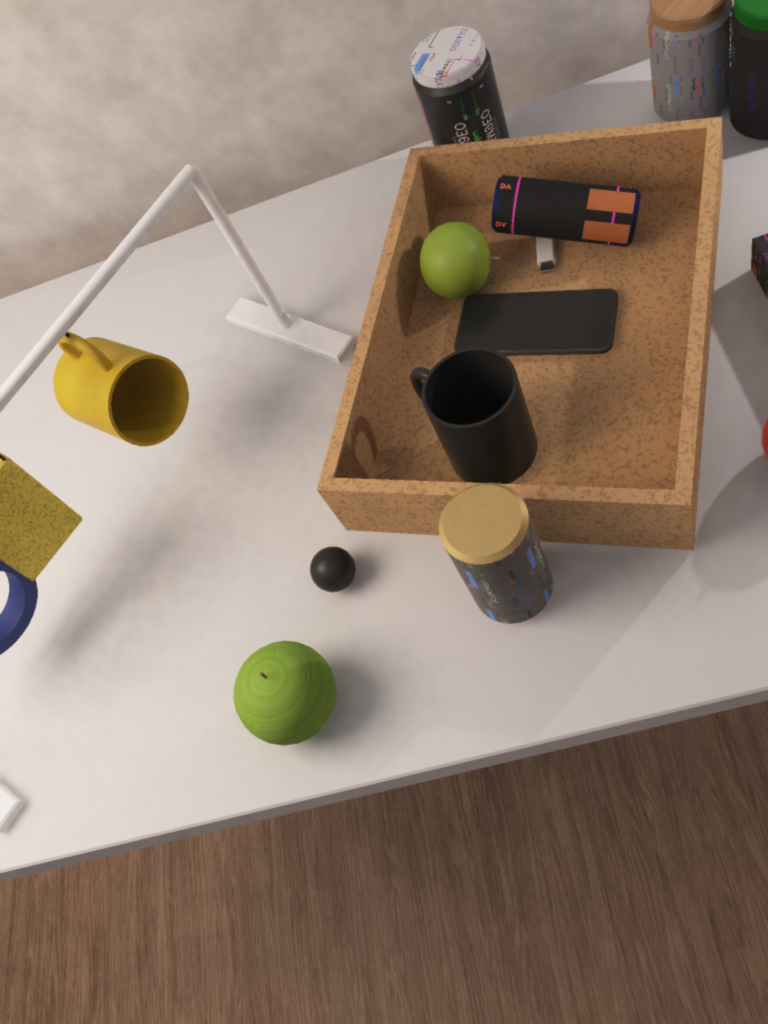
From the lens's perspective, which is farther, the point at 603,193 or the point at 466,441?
the point at 603,193

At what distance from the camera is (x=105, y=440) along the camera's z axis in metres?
0.998

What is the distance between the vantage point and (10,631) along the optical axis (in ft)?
2.742

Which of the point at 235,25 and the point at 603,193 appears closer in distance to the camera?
the point at 603,193

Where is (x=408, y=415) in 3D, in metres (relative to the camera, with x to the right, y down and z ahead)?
(0.023, -0.091, 0.886)

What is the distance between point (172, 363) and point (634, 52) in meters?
0.670

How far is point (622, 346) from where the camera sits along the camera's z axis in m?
0.849

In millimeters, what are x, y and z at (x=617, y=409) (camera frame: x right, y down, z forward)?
(204, -90, 819)

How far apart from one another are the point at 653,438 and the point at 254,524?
1.214 ft

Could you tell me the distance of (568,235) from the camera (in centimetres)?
88.6

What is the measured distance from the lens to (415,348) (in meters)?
0.923

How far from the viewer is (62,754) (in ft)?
2.721

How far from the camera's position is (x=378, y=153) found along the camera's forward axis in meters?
1.137

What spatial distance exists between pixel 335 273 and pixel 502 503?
444mm

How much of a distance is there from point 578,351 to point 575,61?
0.430m

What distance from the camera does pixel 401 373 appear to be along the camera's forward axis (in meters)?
0.913

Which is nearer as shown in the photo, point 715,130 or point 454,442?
point 454,442
